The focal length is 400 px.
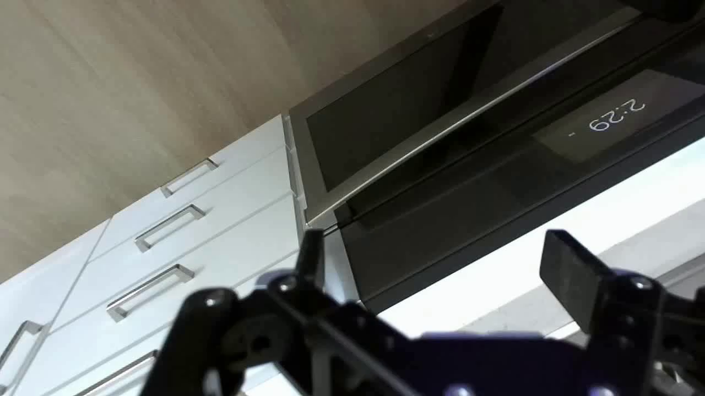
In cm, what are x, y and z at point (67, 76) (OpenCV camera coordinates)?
(-65.0, -27.9, 91.4)

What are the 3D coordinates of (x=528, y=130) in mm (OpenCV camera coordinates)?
(204, -82, 477)

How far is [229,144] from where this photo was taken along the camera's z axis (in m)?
1.052

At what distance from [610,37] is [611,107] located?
14.3cm

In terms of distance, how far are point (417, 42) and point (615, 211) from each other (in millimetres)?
630

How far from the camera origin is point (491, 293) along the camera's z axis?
33.9 centimetres

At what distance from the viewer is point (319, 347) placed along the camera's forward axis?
0.094 meters

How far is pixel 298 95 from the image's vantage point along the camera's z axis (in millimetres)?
1021

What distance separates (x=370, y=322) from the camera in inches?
3.61

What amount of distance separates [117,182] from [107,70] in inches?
11.34

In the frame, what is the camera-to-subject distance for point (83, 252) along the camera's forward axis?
3.115 feet

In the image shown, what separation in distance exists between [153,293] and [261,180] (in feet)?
0.867

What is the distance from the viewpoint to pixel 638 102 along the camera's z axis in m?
0.427

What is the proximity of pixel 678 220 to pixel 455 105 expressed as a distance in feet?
1.021

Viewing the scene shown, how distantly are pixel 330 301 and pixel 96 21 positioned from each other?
102.8 centimetres

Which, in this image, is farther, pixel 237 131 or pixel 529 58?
pixel 237 131

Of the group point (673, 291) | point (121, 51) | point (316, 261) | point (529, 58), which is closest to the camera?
point (316, 261)

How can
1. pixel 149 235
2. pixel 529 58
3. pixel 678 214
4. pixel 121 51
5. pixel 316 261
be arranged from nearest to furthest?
pixel 316 261 → pixel 678 214 → pixel 529 58 → pixel 149 235 → pixel 121 51

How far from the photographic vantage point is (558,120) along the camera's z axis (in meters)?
0.466

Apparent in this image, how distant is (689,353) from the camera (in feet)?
0.370

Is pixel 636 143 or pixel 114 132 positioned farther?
pixel 114 132

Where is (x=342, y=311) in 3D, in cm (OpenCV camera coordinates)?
(-0.3, 2.6, 9.5)

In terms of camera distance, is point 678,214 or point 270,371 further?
point 270,371
